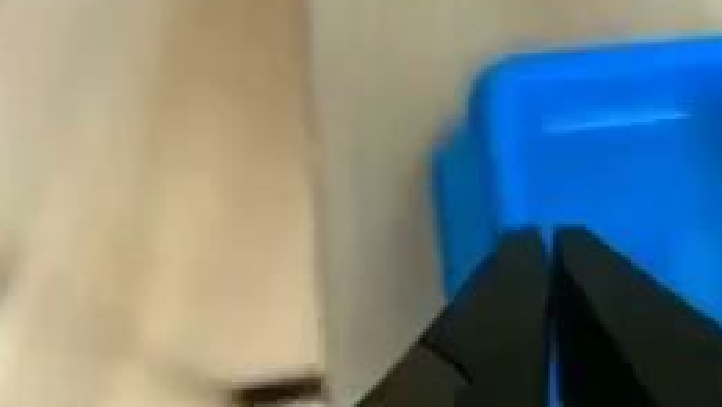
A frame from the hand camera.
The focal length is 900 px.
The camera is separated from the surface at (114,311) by 34.4 centimetres.
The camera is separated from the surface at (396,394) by 6.8 centimetres.
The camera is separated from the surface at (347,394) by 21.8 centimetres.
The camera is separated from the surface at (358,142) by 21.7 centimetres.
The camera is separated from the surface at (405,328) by 22.1 centimetres.
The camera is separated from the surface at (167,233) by 34.9 centimetres.
